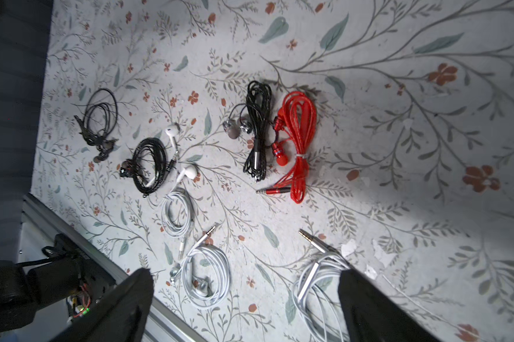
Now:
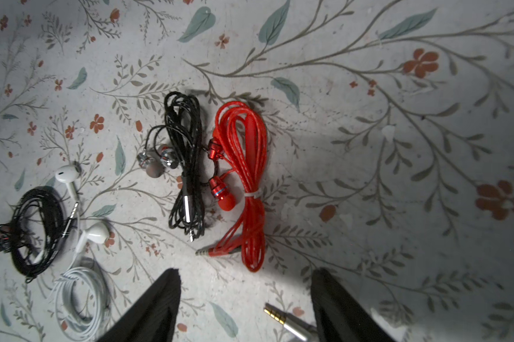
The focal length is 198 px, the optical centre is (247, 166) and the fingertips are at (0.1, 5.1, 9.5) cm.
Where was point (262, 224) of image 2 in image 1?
[305, 176]
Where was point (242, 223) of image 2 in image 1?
[292, 173]
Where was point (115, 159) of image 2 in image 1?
[204, 124]
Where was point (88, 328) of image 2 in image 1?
[180, 230]
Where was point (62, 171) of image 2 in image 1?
[169, 128]
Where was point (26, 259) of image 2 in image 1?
[141, 183]
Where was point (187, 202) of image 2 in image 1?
[256, 156]
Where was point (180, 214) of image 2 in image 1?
[251, 163]
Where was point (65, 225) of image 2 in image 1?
[168, 165]
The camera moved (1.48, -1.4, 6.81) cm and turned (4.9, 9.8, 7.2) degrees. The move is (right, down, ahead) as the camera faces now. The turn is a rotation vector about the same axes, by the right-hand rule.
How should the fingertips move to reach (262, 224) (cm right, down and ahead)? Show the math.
Match in image 1: (305, 176)
Lens distortion: small
With the camera's turn undone = (305, 176) rotated by (-4.9, -9.8, -7.2) degrees = (272, 187)
Disparity in y = 187 - 224 = -37 px
Pixels from centre = 187 - 166 = 21 px
Depth = (focal length · move down - pixels from centre · move ahead) / disparity = (198 · (-1.4) - 21 · 6.81) / (-37) = (-277.2 - 143.01) / (-37) = -420.21 / (-37) = 11.4 cm
Right of the camera ≈ 0.8 cm
Down from the camera ≈ 3.1 cm
Offset = (right, down, depth) - fingertips = (0.8, 3.1, 11.4) - (0.1, 5.1, 9.5) = (0.7, -2.0, 1.9) cm
If I closed now, would that point be between the fingertips? no
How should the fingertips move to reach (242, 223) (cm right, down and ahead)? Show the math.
Match in image 1: (292, 173)
Lens distortion: small, but non-square pixels can throw off triangulation
Depth ≈ 13.7 cm
Right of the camera ≈ -0.4 cm
Down from the camera ≈ 3.6 cm
Offset = (right, down, depth) - fingertips = (-0.4, 3.6, 13.7) - (0.1, 5.1, 9.5) = (-0.5, -1.5, 4.2) cm
If I closed now, would that point be between the fingertips? no
